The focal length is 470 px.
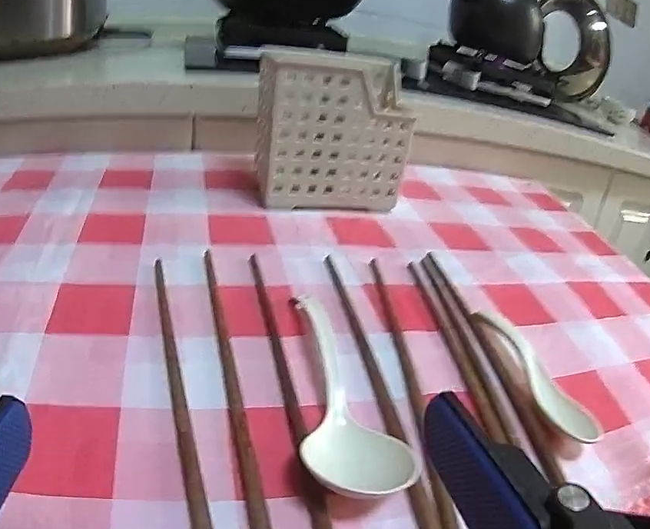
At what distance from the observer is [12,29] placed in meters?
0.558

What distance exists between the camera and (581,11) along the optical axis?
93.7cm

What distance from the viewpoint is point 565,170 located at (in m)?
0.733

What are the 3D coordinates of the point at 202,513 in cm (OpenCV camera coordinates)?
(-5.0, 11.1, 18.5)

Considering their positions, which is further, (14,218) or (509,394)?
(14,218)

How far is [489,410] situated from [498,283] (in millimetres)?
165

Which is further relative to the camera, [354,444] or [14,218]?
[14,218]

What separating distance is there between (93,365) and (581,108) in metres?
1.278

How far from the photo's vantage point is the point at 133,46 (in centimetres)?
76.2

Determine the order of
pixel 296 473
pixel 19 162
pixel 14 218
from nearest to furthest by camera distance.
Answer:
pixel 296 473 → pixel 14 218 → pixel 19 162

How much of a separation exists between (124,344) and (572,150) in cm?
72.1

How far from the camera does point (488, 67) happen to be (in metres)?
0.822

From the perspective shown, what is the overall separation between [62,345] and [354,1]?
2.349 feet

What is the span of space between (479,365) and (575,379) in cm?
8.6

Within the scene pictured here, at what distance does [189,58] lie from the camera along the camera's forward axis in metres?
0.627

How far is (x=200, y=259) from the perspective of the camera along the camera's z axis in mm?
363

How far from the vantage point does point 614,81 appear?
4.456 feet

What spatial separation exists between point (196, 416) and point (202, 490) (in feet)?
0.154

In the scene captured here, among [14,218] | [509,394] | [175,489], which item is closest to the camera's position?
[175,489]

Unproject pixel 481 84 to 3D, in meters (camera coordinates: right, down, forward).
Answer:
(0.312, -0.336, 0.832)

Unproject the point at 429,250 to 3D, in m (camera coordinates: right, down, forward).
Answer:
(0.100, -0.013, 0.442)

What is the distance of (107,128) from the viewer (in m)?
0.511
